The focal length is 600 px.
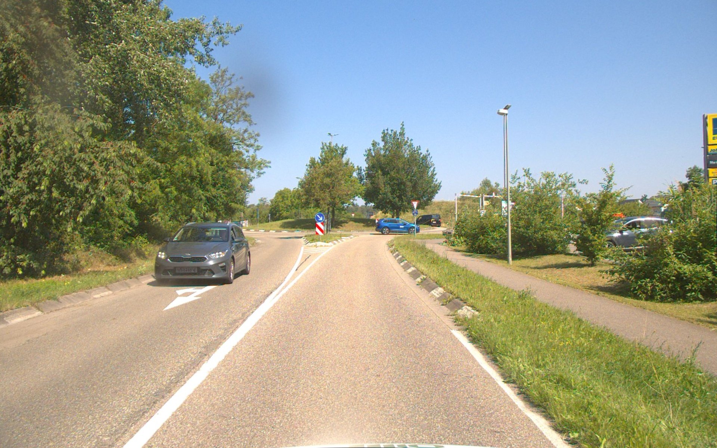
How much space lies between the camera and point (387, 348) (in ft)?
23.9

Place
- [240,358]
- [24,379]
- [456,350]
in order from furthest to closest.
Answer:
1. [456,350]
2. [240,358]
3. [24,379]

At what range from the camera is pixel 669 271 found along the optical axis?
44.5ft

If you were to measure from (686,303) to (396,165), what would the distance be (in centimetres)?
5839

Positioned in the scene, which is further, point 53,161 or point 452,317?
point 53,161

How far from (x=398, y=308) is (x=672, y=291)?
7.27 meters

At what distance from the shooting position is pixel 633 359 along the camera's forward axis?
624 cm

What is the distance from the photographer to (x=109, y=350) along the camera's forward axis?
696 cm

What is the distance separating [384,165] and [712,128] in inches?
1470

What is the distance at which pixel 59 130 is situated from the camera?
49.0ft

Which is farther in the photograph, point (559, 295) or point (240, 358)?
point (559, 295)

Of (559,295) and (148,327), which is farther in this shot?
(559,295)

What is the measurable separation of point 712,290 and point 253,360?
11.6 meters

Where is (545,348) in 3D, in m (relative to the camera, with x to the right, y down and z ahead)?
(1.99, 1.34, 6.62)

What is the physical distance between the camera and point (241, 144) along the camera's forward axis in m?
44.8

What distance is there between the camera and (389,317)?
377 inches

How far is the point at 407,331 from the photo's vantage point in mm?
8416

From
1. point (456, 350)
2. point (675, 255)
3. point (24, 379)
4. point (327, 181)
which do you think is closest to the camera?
point (24, 379)

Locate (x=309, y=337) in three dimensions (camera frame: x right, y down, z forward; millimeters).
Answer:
(-716, 1463, 7922)

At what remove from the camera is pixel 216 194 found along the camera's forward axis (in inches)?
1671

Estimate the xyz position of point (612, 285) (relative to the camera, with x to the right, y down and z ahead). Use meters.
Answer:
(6.90, 1.72, 16.77)

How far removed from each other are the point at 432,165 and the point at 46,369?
215 ft

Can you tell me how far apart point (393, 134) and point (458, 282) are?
203 ft
